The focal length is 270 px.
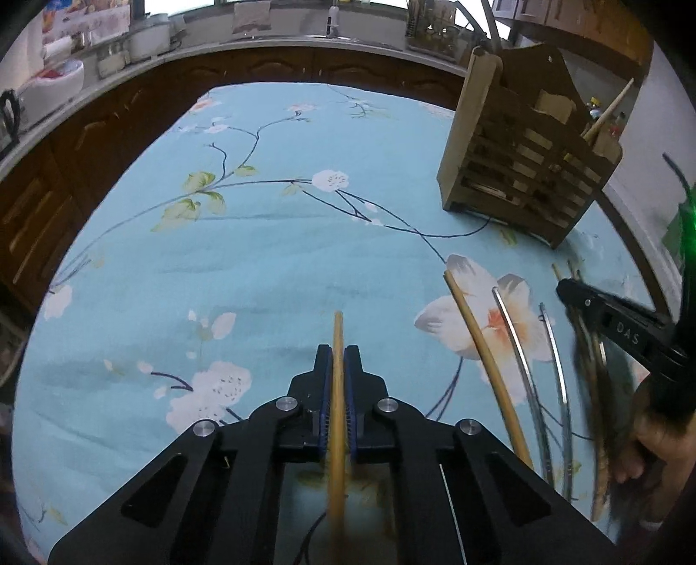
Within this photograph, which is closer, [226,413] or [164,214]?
[226,413]

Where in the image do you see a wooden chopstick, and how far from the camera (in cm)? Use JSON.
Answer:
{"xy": [337, 330], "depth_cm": 13.2}

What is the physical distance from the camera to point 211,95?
33.5 centimetres

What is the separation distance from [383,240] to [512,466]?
0.152 metres

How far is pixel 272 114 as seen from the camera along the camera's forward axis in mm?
286

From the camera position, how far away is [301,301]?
0.143 m

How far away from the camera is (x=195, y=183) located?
0.191 metres

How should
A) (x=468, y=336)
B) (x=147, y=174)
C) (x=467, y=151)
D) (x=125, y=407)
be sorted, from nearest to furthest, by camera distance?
1. (x=125, y=407)
2. (x=468, y=336)
3. (x=467, y=151)
4. (x=147, y=174)

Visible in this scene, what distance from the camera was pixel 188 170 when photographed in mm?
203

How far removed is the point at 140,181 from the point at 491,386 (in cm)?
32.1

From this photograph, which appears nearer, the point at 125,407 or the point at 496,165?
the point at 125,407

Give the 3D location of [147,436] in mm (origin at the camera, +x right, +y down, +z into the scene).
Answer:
(-89, 72, 89)

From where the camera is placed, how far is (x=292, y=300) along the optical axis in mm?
142

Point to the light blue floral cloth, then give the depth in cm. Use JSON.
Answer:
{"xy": [261, 244], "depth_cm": 16.2}

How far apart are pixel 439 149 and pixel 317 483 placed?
1.112ft

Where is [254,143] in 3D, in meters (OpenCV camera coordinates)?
(-0.082, -0.144, 0.236)

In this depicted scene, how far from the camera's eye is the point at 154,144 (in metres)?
0.235

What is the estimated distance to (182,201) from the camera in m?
0.178

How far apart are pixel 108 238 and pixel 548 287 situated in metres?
0.356

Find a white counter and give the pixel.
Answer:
(131, 70)
